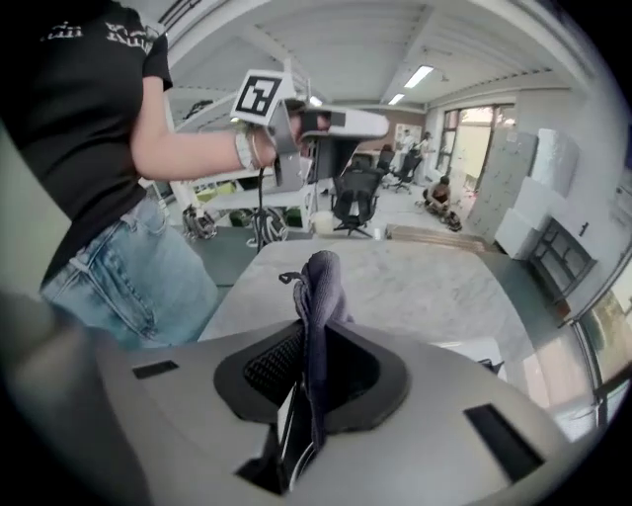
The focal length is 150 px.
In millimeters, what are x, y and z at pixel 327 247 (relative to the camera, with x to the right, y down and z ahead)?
(27, -2, 382)

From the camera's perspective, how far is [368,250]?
36.2 cm

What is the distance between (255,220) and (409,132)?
19.139 ft

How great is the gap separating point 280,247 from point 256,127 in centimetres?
28.5

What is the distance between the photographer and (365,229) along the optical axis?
2.252 m

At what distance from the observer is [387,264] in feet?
1.056

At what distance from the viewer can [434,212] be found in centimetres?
245.2

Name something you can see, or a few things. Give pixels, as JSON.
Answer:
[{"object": "cloth", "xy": [320, 291]}]

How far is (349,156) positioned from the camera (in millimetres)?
191

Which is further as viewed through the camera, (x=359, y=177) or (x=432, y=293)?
(x=359, y=177)

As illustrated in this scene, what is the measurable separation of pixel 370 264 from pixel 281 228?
130.5cm

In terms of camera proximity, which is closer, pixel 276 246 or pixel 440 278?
pixel 440 278

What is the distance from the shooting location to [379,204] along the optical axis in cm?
291.5

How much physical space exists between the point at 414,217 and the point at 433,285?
267.5 cm

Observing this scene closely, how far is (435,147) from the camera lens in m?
3.383

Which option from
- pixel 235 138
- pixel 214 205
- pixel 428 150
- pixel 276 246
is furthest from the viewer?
pixel 428 150

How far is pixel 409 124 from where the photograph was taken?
145.07 inches

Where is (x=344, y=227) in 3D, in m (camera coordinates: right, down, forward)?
(0.372, -0.283, 2.013)
